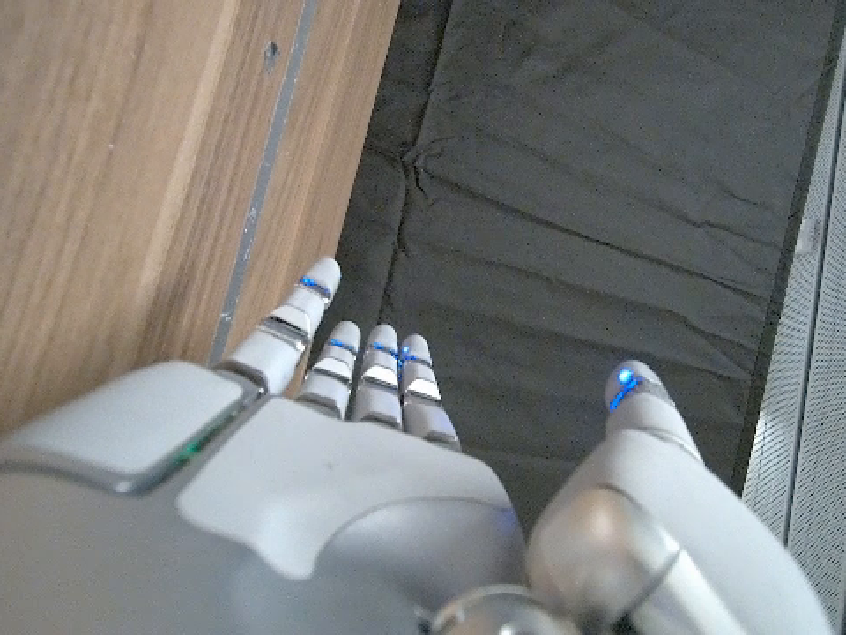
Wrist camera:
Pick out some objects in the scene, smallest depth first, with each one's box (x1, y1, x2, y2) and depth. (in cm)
1. brown wooden panel: [227, 0, 398, 349]; 35.7 cm
2. dark grey fabric sheet: [323, 0, 835, 524]; 69.3 cm

